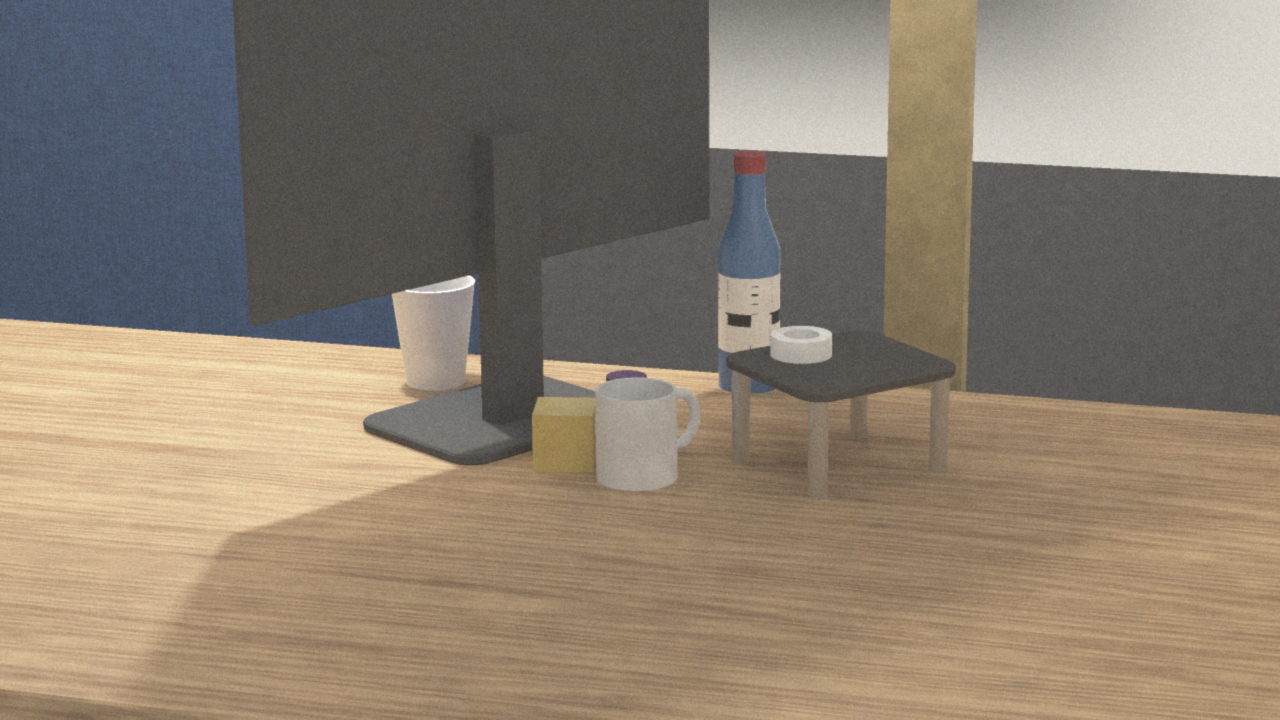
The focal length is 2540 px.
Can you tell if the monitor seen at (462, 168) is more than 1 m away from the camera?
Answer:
Yes.
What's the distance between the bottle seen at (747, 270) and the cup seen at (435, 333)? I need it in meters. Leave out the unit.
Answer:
0.31
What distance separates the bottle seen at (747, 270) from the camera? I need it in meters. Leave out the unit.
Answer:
2.43
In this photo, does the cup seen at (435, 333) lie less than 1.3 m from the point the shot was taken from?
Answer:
No.
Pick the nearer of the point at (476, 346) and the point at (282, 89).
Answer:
point at (282, 89)
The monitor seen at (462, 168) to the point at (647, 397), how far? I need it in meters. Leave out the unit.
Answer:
0.27
